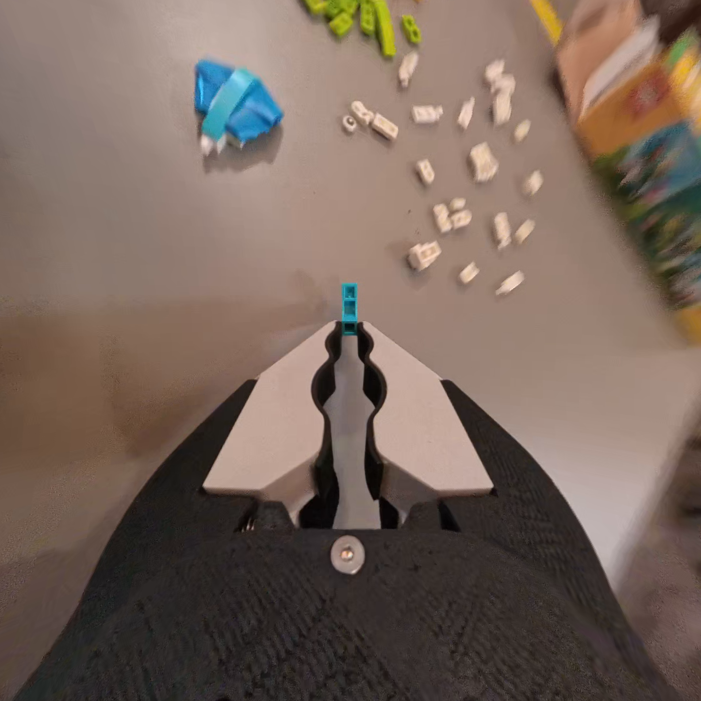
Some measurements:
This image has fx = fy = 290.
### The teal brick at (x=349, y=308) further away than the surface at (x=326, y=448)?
Yes

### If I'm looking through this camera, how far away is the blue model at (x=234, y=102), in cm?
Approximately 14.0 centimeters

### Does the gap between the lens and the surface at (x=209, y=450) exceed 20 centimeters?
No

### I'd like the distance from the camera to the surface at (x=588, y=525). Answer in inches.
Approximately 8.9 inches

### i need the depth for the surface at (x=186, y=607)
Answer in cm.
Approximately 4.4 centimeters

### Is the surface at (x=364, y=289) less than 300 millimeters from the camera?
Yes

